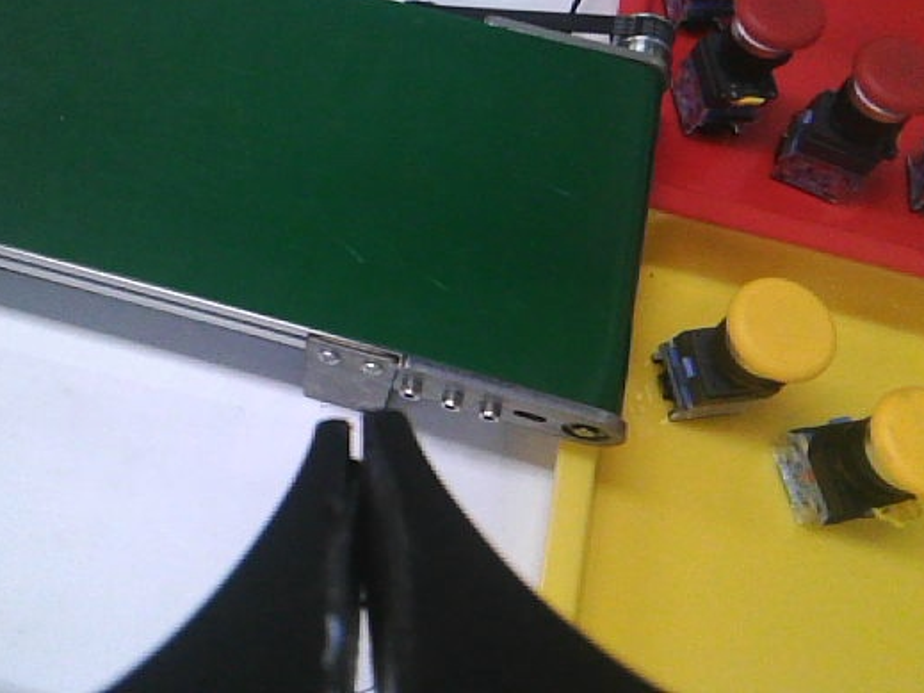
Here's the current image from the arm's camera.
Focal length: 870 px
Q: Which side of centre would the yellow tray at (682, 563) appear on in a copy of this photo wrongly mirrored left-to-right once, left or right?
A: left
Q: Once the photo is flipped top to bottom, which side of the frame holds the yellow tray at (682, 563), left or right?
A: right
